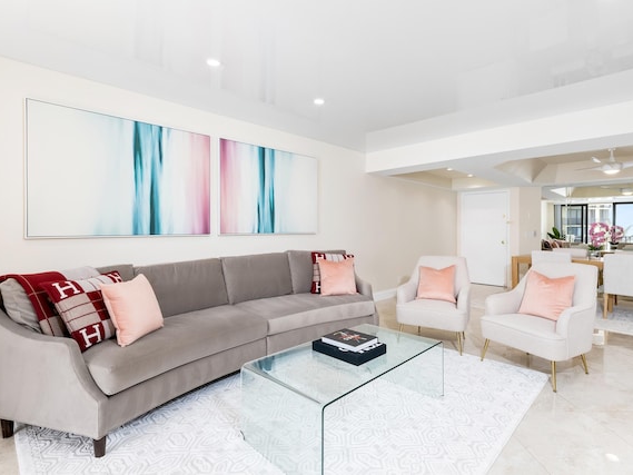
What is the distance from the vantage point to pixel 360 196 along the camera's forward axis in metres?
5.11

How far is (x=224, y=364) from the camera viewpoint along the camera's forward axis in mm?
2414

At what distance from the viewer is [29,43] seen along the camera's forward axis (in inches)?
89.2

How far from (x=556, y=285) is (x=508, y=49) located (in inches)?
75.3

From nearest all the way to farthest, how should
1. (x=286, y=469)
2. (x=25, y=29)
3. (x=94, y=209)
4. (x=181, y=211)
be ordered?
(x=286, y=469) → (x=25, y=29) → (x=94, y=209) → (x=181, y=211)

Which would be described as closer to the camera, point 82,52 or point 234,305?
point 82,52

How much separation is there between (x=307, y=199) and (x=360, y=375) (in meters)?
2.77

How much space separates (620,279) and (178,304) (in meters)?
5.14

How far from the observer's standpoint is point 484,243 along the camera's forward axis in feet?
22.7

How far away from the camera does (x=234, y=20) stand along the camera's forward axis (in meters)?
2.04

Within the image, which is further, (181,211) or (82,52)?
(181,211)

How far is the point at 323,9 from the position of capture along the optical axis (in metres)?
1.93

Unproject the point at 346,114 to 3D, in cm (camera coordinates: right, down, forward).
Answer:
(33, -135, 367)

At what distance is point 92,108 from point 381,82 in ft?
7.67

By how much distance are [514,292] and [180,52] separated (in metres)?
3.43

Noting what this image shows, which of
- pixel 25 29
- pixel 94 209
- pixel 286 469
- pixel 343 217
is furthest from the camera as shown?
pixel 343 217

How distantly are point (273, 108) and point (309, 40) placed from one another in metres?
1.31

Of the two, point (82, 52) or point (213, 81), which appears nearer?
point (82, 52)

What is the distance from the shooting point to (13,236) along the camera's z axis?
94.0 inches

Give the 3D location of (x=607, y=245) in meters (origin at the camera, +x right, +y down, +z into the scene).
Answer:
(5.35, 0.14, 6.04)

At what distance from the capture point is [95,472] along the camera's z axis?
166 cm

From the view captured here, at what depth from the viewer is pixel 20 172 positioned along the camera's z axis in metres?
2.40

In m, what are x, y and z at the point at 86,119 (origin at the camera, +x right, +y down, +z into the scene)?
(-1.78, -0.91, 2.65)
